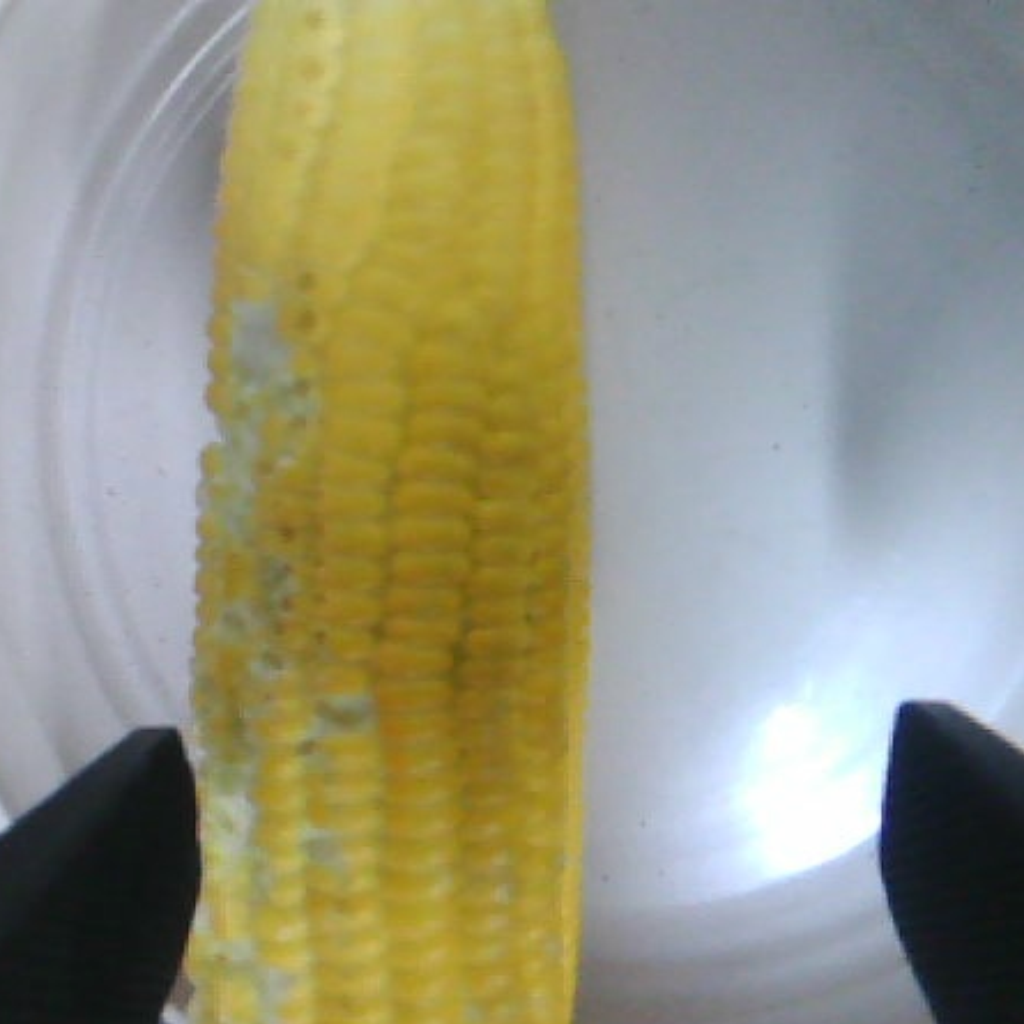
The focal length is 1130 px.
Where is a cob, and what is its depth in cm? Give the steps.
Position in the image: (387, 700)
Endpoints: (200, 549), (584, 555)
Size in pixels = √((584 − 200)² + (555 − 549)²) = 384 px
Physical size ≈ 4.2 cm
Distance from the camera = focal length × physical size / size in pixels = 1130 × 4.2 / 384 = 12.4 cm
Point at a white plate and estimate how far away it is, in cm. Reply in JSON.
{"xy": [944, 270], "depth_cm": 14.6}
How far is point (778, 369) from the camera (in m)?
0.154
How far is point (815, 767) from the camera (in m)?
0.161
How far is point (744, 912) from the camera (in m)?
0.164
